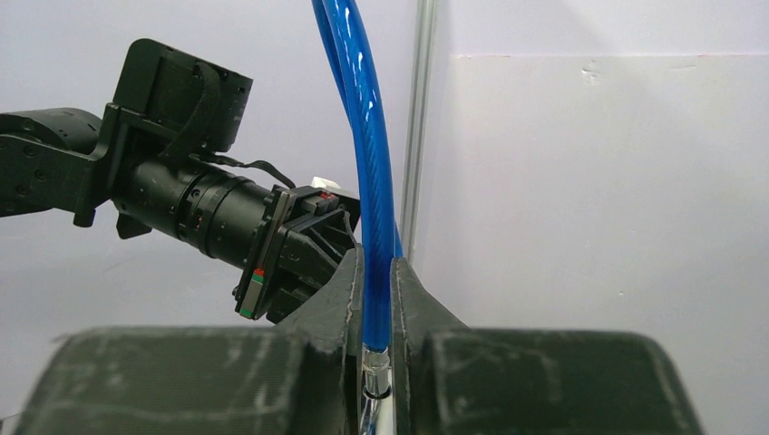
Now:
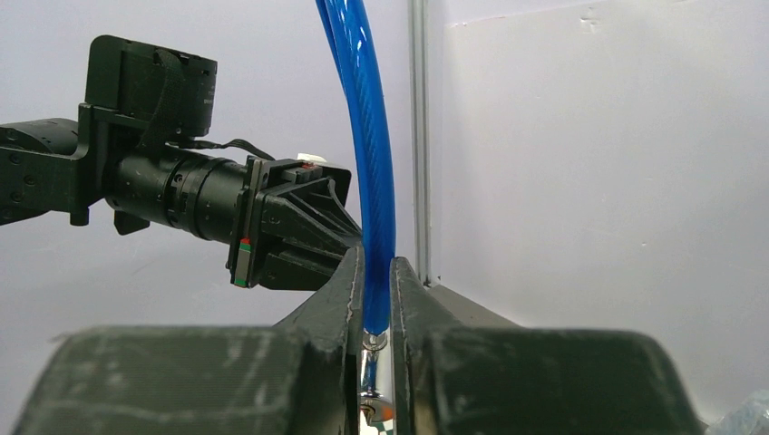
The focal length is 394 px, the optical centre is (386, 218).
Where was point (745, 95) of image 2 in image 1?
[728, 165]
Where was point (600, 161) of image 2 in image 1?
[587, 208]
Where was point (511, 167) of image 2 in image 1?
[500, 201]
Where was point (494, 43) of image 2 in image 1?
[496, 80]
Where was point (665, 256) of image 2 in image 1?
[639, 307]
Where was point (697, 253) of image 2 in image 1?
[670, 308]
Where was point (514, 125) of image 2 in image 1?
[507, 161]
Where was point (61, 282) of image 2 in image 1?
[27, 272]
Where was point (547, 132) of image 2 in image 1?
[538, 173]
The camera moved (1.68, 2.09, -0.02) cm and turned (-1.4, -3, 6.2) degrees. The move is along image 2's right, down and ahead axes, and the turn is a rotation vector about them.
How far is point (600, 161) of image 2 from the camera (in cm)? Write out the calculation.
Same point in image 1: (587, 208)
Lens distortion: small
With the camera's turn undone = (587, 208) rotated by (1.4, 3, -6.2) degrees = (611, 174)
Shift in y = 174 − 161 = 13 px
Pixels from centre = 174 − 218 = -44 px
Depth = (focal length × move down − pixels from centre × move ahead) / shift = (394 × 2.09 − (-44) × (-0.02)) / 13 = (823.46 − 0.88) / 13 = 822.58 / 13 = 63.3 cm
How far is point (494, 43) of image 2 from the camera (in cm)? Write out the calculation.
Same point in image 1: (496, 80)
Lens distortion: small
With the camera's turn undone = (496, 80) rotated by (1.4, 3, -6.2) degrees = (503, 54)
Shift in y = 54 − 43 = 11 px
Pixels from centre = 54 − 218 = -164 px
Depth = (focal length × move down − pixels from centre × move ahead) / shift = (394 × 2.09 − (-164) × (-0.02)) / 11 = (823.46 − 3.28) / 11 = 820.18 / 11 = 74.6 cm
